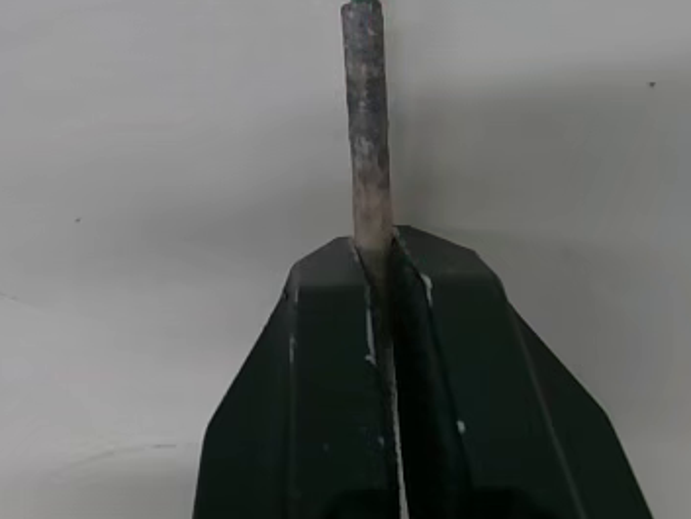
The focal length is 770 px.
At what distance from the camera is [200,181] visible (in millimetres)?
102

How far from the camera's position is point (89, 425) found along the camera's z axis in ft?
0.36

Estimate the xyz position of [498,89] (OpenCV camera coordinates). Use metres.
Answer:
(0.019, -0.021, 0.094)

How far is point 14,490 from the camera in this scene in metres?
0.11

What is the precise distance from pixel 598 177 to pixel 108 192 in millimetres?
64

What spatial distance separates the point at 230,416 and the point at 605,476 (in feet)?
0.10

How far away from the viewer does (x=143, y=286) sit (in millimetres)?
106

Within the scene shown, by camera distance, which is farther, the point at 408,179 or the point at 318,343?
the point at 408,179

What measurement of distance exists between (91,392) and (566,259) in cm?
6.8

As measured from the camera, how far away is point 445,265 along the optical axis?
0.08 metres

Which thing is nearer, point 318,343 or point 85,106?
point 318,343

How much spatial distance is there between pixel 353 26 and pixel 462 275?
35 millimetres

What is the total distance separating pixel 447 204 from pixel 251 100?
0.094 feet

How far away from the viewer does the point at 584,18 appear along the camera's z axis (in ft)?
0.31

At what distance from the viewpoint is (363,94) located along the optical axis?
94mm

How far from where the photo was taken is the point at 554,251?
0.10 metres

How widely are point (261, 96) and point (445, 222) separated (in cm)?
2.9

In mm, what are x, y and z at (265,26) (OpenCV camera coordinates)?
(-11, -30, 98)

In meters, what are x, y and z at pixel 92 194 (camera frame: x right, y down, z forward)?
(-0.035, -0.009, 0.105)

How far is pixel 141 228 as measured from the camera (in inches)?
4.11
